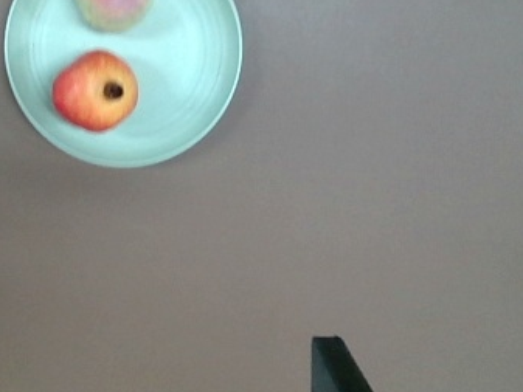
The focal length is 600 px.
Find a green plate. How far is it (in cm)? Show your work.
Position in the image: (182, 51)
Endpoints: (5, 46), (241, 46)
Size in pixels = 241 - 5 = 236 px
Actual size ≈ 22.6 cm
Distance = focal length × actual size / size in pixels = 600 × 22.6 / 236 = 57.5 cm
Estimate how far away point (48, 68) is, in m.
0.585
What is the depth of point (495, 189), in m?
0.632
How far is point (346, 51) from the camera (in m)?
0.600
